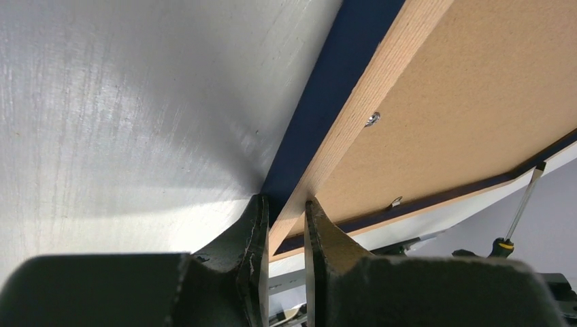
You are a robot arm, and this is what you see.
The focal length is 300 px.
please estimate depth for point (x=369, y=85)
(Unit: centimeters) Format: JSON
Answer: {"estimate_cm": 8.6}
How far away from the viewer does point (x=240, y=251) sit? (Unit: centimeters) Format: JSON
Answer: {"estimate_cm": 7.8}
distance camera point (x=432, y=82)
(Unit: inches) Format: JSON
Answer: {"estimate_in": 4.9}
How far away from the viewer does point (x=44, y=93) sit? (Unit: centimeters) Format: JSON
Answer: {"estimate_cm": 6.9}
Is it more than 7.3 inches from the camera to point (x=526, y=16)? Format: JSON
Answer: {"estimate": false}
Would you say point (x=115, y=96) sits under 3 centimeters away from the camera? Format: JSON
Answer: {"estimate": false}
